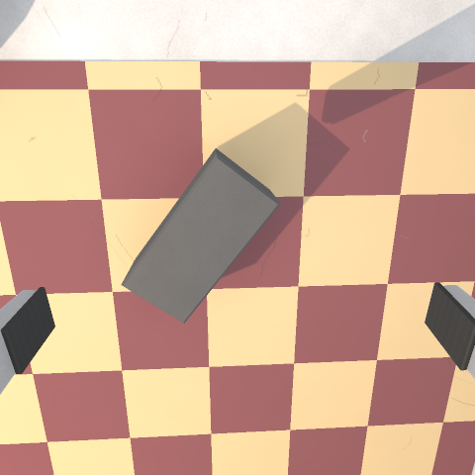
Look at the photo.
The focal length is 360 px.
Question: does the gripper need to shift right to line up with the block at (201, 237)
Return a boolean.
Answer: false

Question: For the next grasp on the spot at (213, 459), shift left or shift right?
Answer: left

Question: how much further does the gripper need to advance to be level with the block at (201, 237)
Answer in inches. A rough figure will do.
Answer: about 2 inches

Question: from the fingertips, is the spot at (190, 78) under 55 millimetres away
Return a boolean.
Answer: false

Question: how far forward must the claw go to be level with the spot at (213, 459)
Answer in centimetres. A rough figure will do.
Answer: about 7 centimetres

